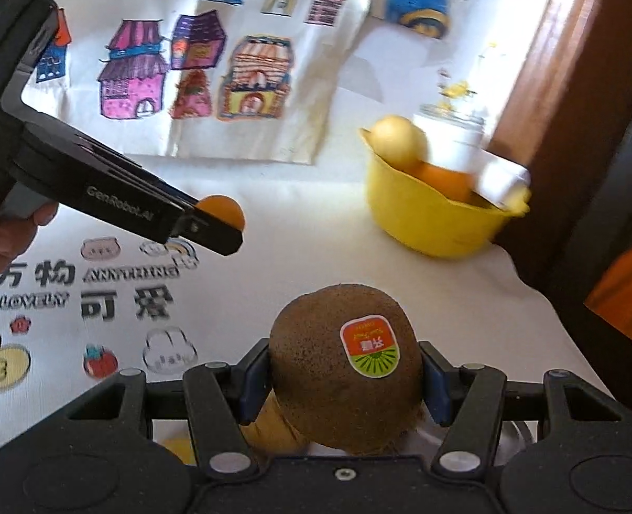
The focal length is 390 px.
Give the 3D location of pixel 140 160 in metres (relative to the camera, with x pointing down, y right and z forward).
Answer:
(-0.111, -0.206, 0.417)

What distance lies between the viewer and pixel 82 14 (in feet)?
0.932

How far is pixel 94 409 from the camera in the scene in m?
0.070

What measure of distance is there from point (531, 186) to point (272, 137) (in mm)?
357

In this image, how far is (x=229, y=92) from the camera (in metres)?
0.402

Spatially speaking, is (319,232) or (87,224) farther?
(319,232)

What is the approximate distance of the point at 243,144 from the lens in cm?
45.0

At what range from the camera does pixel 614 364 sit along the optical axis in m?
0.607

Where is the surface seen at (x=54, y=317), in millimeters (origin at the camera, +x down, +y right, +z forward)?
(46, -205, 254)

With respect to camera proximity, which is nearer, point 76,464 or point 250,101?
point 76,464

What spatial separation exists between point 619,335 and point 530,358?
0.446 m

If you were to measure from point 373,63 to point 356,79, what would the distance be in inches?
1.21

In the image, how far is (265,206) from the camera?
0.447 m

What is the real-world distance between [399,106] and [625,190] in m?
0.419

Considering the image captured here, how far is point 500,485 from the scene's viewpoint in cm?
4.6

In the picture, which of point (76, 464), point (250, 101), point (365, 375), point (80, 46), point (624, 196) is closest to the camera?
point (76, 464)

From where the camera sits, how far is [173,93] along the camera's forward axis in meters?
0.377

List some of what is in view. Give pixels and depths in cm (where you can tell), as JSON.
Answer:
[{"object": "printed cloth", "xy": [288, 261], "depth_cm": 38.1}, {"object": "orange", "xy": [220, 209]}, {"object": "bowl", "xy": [435, 219], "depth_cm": 38.9}, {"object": "kiwi", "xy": [346, 376], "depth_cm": 10.7}]
